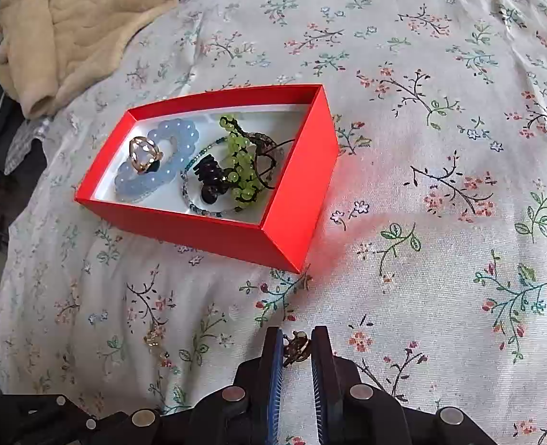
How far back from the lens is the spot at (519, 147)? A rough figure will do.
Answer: I'd say 14 centimetres.
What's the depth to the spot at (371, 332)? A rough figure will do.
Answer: 13 centimetres or so.
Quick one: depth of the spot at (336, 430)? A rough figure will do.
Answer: Roughly 6 centimetres.
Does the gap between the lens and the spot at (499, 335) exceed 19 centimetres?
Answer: no
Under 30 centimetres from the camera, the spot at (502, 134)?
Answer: yes
